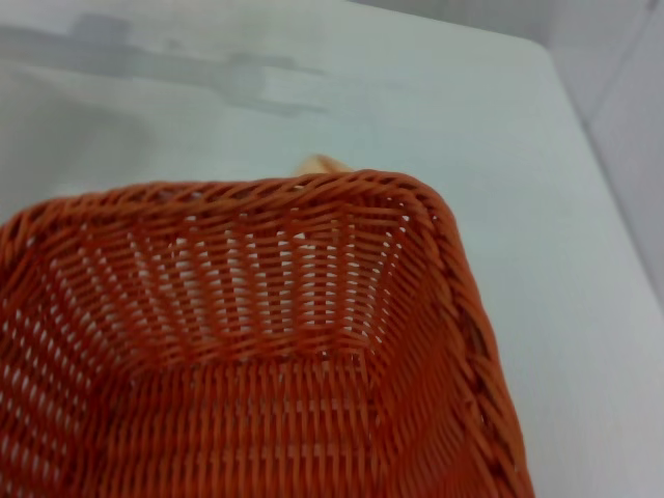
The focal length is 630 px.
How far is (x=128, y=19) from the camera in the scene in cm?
59.4

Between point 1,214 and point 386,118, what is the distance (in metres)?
0.316

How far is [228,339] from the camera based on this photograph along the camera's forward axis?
33.2 cm

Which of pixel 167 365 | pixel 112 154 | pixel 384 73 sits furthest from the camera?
pixel 384 73

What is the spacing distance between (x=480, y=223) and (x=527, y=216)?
0.044 metres

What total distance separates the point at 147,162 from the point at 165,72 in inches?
5.03

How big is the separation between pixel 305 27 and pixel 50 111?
28.7cm

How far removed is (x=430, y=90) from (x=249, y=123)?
197mm

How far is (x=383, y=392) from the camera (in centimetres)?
33.1

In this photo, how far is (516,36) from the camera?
743mm

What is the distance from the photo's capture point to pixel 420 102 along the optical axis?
593 millimetres

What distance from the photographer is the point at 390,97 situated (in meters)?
0.589

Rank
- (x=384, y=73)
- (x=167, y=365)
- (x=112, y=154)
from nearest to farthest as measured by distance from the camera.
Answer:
1. (x=167, y=365)
2. (x=112, y=154)
3. (x=384, y=73)

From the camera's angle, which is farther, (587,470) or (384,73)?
(384,73)

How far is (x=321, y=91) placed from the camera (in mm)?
571

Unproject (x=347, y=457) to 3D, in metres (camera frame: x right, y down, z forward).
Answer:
(0.004, 0.100, 0.307)

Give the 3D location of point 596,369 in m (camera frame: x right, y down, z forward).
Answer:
(0.161, 0.075, 0.398)

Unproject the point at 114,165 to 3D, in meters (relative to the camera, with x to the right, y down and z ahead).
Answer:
(-0.157, -0.060, 0.442)

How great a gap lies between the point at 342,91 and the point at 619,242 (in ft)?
0.886

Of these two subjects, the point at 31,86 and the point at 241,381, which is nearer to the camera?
the point at 241,381

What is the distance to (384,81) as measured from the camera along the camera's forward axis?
60.8cm

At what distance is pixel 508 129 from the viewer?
1.927ft

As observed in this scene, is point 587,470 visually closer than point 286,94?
Yes
